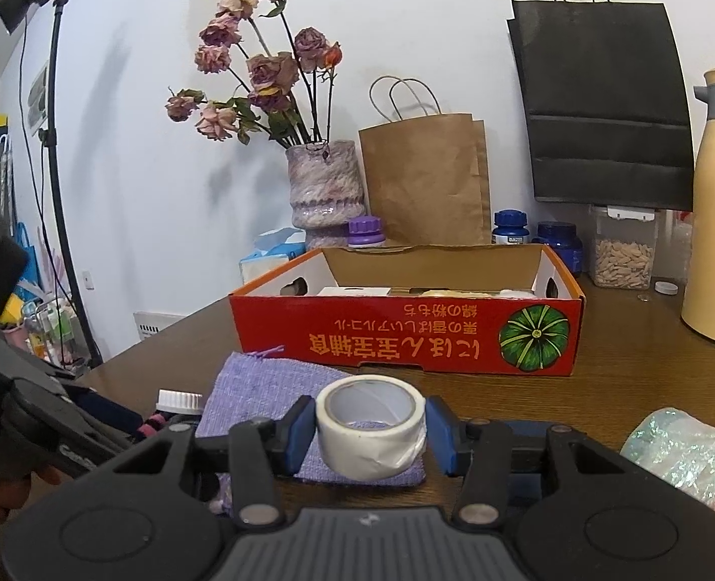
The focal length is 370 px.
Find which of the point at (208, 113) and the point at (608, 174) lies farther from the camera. My answer is the point at (208, 113).
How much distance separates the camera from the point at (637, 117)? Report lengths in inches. It's about 14.5 inches away.
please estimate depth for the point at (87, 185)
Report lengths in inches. The point at (87, 185) sits about 44.6 inches away.
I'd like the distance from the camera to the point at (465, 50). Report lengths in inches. About 21.1 inches from the camera.
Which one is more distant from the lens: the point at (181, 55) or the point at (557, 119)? the point at (181, 55)
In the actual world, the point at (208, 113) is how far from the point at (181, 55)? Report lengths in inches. Straight line: 19.0 inches.
